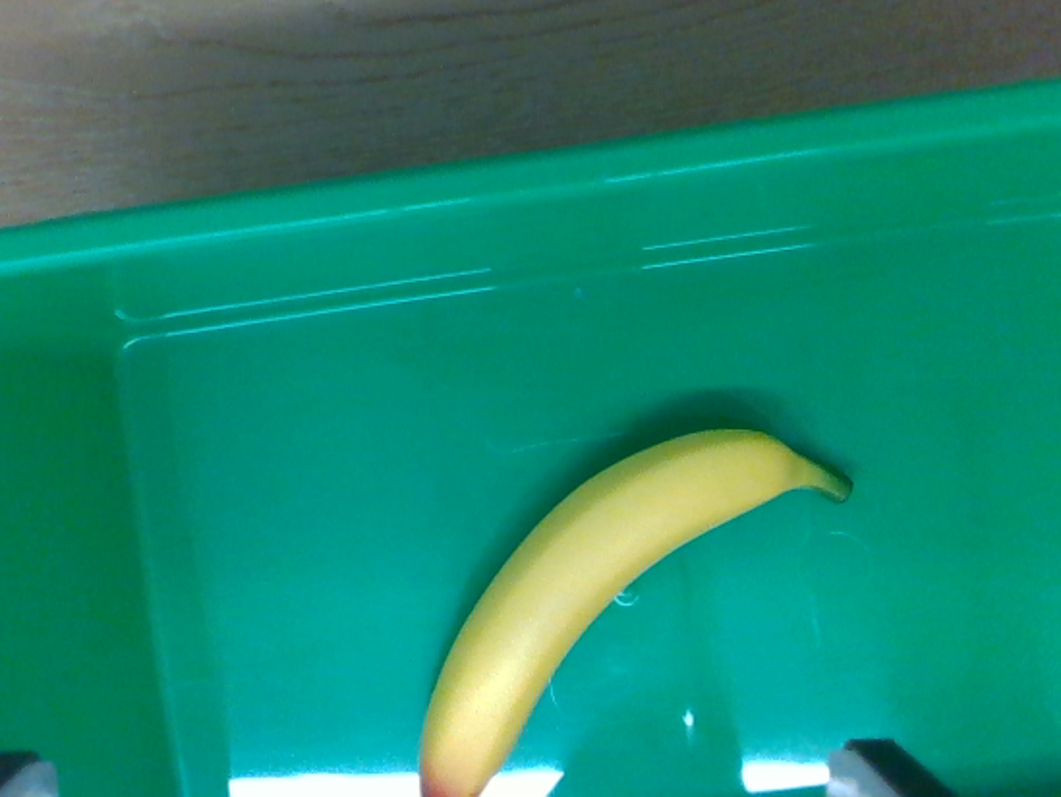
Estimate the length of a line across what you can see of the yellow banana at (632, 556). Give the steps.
Real size ≈ 15.4 cm
Opposite edges: (425, 723), (776, 441)
Apparent size = √((776 − 425)² + (723 − 441)²) = 450 px
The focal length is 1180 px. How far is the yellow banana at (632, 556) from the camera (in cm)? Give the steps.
Distance = focal length × real size / apparent size = 1180 × 15.4 / 450 = 40.4 cm
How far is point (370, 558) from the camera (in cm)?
42.8
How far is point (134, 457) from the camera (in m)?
0.429
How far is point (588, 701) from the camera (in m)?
0.428
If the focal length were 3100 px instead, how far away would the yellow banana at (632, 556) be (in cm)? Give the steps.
Distance = focal length × real size / apparent size = 3100 × 15.4 / 450 = 106.1 cm
